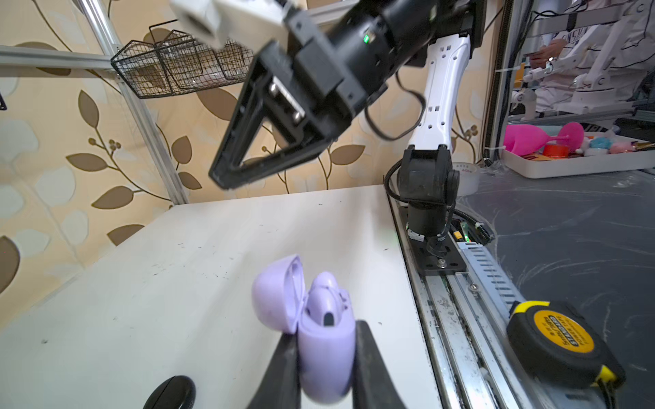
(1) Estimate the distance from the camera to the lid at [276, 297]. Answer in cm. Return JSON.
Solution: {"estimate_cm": 7.8}
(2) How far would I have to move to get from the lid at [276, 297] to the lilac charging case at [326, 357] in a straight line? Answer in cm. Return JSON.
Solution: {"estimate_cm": 2.3}
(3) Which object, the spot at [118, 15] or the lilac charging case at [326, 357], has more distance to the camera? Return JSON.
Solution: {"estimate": "spot at [118, 15]"}
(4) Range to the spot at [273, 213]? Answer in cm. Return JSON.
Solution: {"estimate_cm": 61.0}
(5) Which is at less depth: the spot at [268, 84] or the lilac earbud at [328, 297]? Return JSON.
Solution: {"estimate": "lilac earbud at [328, 297]"}
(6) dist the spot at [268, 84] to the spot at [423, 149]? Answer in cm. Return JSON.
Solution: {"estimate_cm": 26.9}
